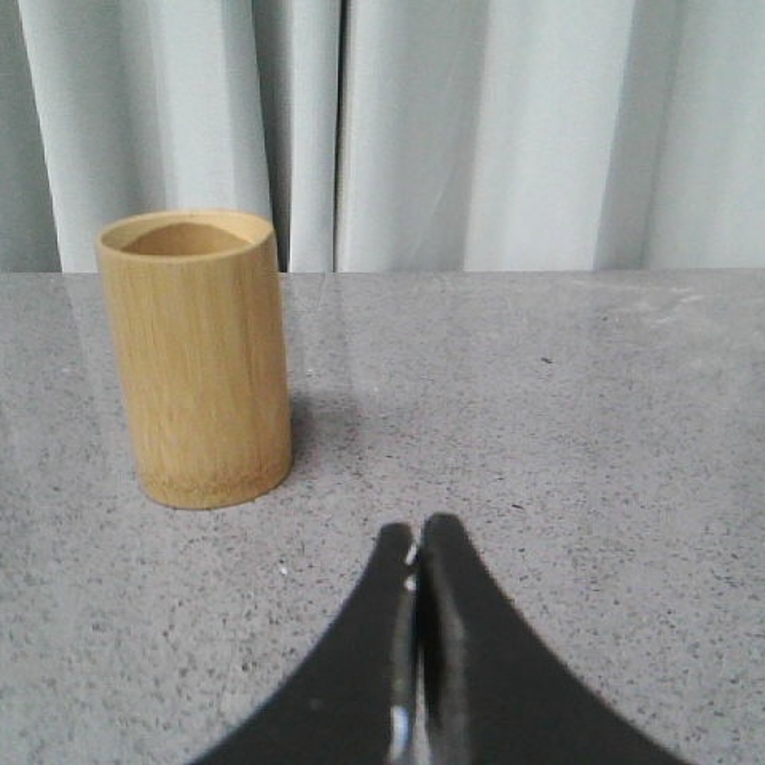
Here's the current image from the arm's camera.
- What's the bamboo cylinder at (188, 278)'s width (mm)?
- 74mm
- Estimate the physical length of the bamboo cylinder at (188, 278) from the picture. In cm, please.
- 14.5cm
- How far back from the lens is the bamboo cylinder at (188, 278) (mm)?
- 325mm
